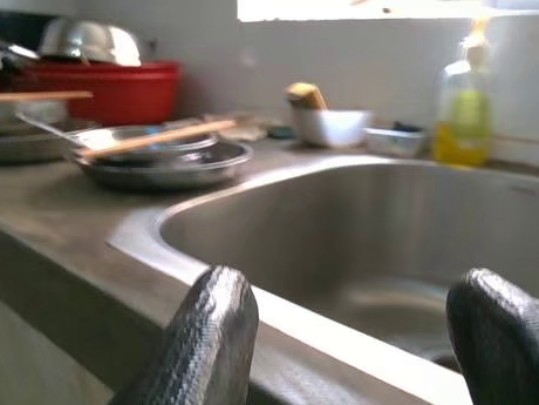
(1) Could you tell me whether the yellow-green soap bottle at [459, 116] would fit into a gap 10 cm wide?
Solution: yes
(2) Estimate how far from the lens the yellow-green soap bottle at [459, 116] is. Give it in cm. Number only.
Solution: 62.1
